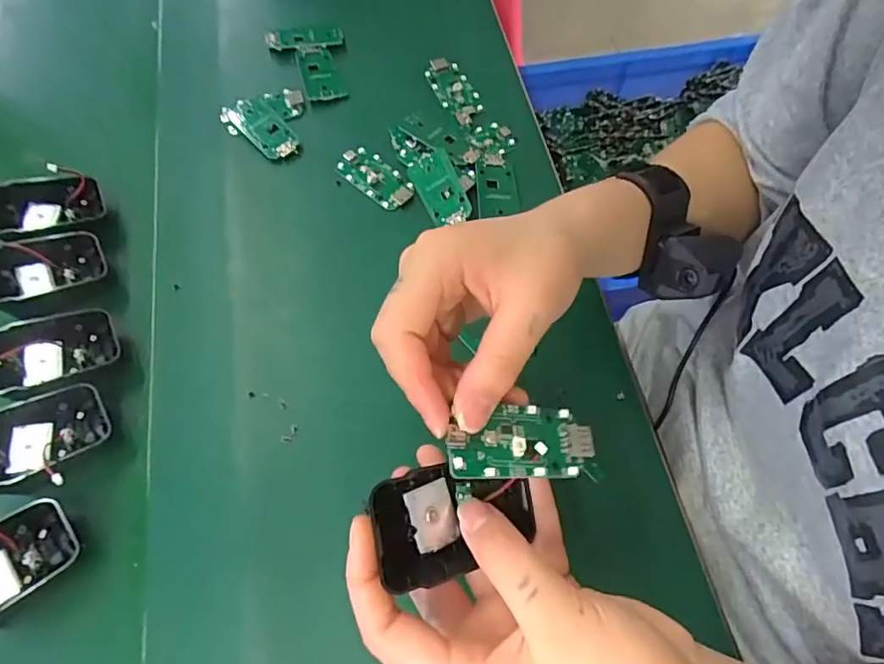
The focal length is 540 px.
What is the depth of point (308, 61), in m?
0.438
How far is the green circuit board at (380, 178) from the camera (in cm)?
40.2
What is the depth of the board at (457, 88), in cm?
44.0
